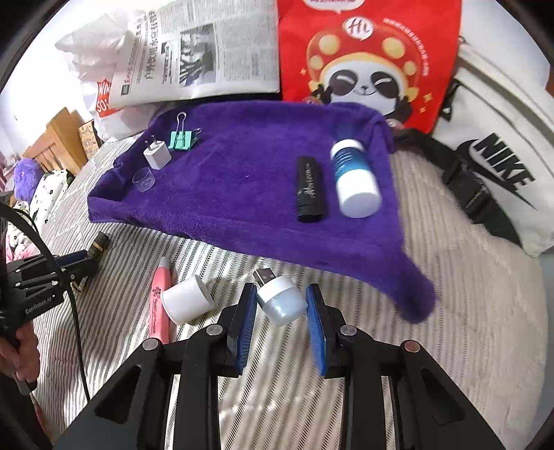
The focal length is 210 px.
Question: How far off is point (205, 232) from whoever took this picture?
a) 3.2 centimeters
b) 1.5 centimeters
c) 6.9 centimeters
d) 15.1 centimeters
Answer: d

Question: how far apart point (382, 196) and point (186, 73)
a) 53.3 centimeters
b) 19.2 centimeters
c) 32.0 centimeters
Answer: c

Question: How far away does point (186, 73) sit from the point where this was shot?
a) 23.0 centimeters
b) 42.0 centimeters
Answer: a

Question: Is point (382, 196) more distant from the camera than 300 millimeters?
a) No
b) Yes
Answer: a

